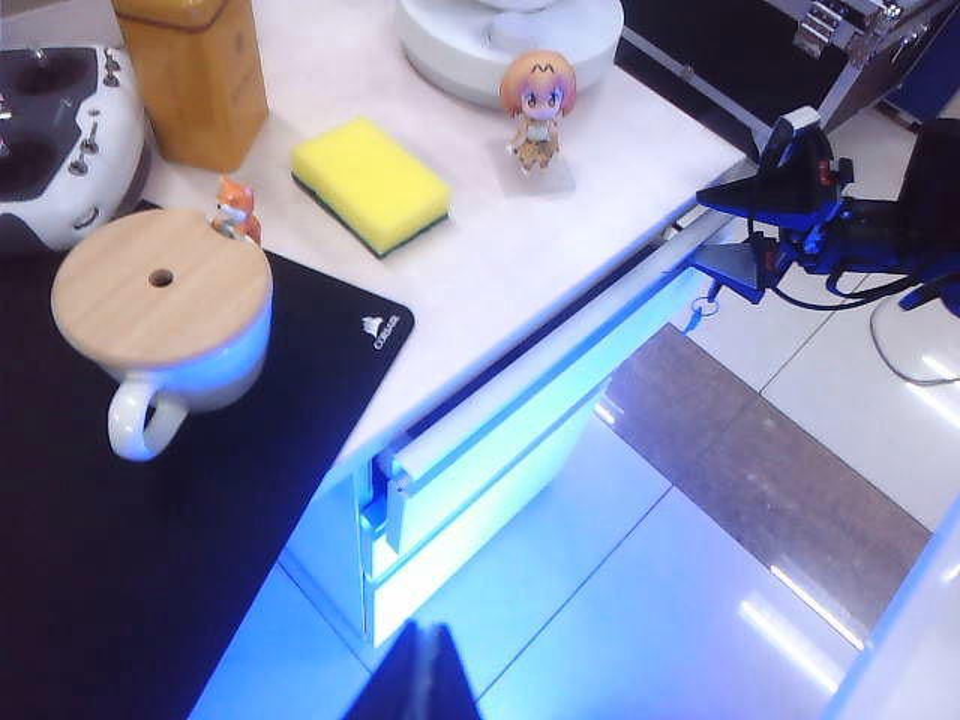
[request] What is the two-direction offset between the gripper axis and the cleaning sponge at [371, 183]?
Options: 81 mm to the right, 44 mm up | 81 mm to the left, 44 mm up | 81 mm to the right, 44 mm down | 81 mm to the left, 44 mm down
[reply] 81 mm to the left, 44 mm down
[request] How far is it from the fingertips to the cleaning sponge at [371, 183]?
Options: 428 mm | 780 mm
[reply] 428 mm
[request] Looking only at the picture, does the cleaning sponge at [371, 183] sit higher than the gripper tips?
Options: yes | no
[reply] yes
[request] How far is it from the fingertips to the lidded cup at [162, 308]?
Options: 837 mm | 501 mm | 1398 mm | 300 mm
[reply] 300 mm
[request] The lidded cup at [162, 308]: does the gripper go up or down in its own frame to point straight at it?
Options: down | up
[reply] down
